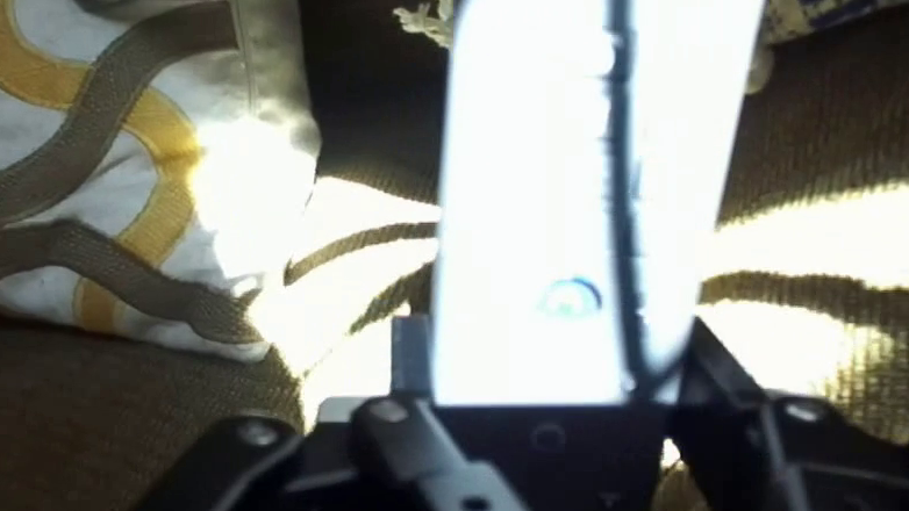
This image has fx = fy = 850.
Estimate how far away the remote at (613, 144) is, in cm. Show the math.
Real size ≈ 4.6 cm
Opposite edges: (444, 128), (730, 156)
Size in pixels = √((730 − 444)² + (156 − 128)²) = 287 px
Distance = focal length × real size ÷ size in pixels = 850 × 4.6 ÷ 287 = 13.6 cm
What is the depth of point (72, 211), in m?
0.34
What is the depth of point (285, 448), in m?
0.12
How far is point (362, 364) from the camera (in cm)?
31.6
